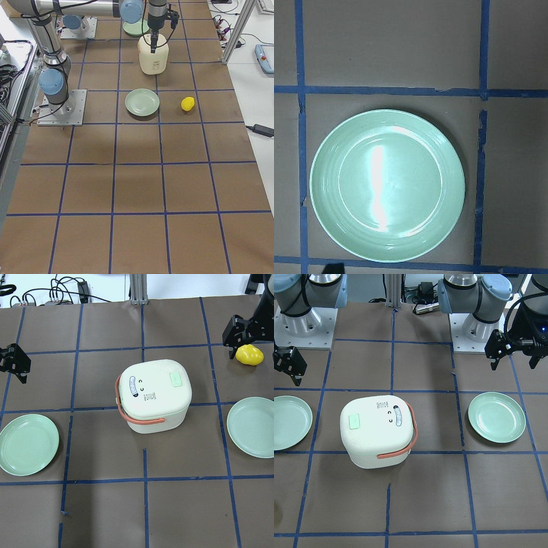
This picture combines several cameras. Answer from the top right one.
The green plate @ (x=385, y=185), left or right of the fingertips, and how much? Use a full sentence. The lateral move that lines the hand up with the green plate @ (x=385, y=185) is 6.5 cm to the left.
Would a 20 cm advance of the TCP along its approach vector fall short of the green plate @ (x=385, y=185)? yep
